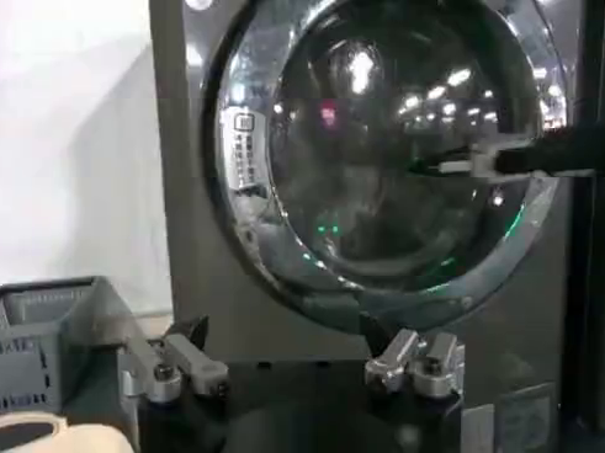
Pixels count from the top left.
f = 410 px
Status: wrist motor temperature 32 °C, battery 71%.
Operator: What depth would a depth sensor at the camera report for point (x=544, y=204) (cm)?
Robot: about 59.9 cm
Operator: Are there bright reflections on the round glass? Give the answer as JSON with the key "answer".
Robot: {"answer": "yes"}
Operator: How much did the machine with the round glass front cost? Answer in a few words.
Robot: Can't tell from the photo.
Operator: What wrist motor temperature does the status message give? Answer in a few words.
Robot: 32 °C
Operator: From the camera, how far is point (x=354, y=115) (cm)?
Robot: about 57.9 cm
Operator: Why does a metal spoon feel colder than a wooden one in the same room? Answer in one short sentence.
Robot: Metal conducts heat away from your hand faster than wood does.
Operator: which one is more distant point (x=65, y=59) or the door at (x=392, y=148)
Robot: point (x=65, y=59)
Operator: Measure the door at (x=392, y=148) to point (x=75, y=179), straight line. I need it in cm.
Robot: about 81.9 cm
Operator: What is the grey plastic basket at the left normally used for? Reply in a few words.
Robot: Holding or carrying things
